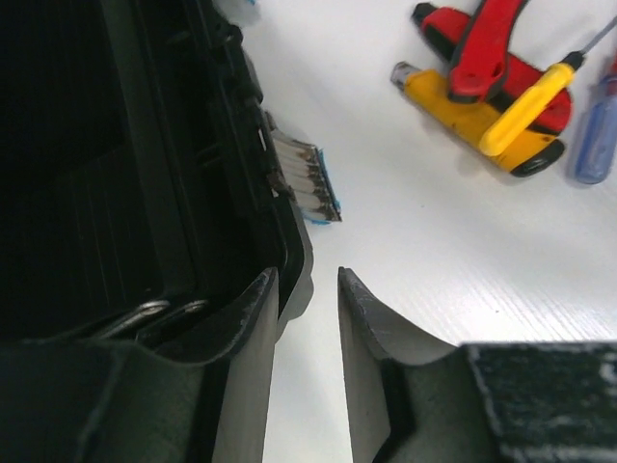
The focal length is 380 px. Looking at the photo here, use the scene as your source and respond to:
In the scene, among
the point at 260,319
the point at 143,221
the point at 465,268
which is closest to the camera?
the point at 260,319

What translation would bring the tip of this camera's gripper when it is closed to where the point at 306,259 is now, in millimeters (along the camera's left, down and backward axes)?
(1, -5, -42)

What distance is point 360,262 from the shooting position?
0.29 m

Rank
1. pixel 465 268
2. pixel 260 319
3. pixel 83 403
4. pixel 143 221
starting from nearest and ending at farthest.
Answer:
1. pixel 83 403
2. pixel 260 319
3. pixel 143 221
4. pixel 465 268

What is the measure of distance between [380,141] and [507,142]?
95 millimetres

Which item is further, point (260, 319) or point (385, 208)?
point (385, 208)

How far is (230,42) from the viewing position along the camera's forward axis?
0.719 ft

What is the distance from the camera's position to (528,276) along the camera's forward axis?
0.868 ft

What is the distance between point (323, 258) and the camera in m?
0.30

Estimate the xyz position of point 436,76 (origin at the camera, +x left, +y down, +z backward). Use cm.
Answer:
(-9.8, -12.4, -29.5)

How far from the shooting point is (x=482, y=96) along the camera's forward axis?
25.7 centimetres

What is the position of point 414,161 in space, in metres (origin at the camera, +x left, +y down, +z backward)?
(-0.081, -0.058, -0.299)

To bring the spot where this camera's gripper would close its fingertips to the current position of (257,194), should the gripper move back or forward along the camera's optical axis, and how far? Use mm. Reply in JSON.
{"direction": "forward", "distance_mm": 48}

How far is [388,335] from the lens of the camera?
8.4 cm

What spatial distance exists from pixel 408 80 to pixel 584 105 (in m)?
0.13

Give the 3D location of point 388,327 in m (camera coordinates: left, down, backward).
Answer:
(-0.018, 0.022, -0.089)

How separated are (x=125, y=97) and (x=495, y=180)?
251 millimetres

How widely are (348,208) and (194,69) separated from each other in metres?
0.15

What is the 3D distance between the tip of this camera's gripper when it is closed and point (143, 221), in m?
0.08

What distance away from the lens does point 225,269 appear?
0.18m

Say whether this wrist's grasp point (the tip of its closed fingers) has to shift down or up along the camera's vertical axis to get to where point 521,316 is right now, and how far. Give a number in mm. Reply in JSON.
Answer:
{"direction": "down", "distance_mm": 40}

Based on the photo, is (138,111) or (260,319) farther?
(138,111)

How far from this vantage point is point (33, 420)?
0.03 meters

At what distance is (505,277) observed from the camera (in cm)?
26.8

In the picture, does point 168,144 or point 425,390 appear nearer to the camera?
point 425,390

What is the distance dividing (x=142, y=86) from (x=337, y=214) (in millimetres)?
156

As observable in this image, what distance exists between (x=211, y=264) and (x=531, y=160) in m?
0.23
